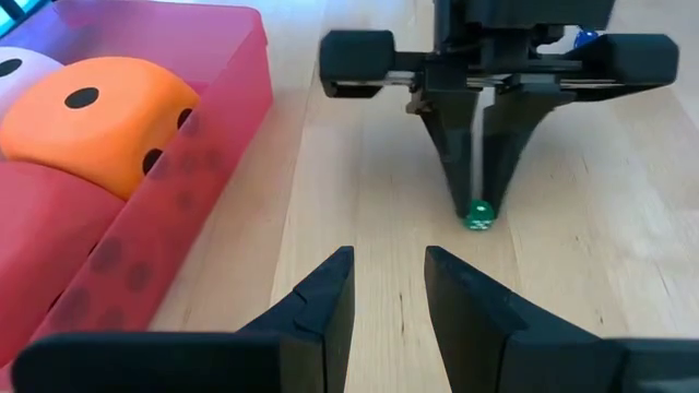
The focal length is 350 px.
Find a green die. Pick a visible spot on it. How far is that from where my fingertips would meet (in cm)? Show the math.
Where the fingertips would meet: at (385, 262), depth ≈ 11.0 cm
Green die: at (477, 216), depth ≈ 21.4 cm
Forward = object depth - fingertip depth = 21.4 - 11.0 = 10.4 cm
Right of the fingertips ≈ 6.6 cm
Down from the fingertips ≈ -1.0 cm
Straight-line distance = √(forward² + right² + down²) = √(10.4² + 6.6² + (-1.0)²) = 12.4 cm
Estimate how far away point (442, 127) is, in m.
0.202
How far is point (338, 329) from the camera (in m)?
0.073
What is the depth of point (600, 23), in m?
0.161
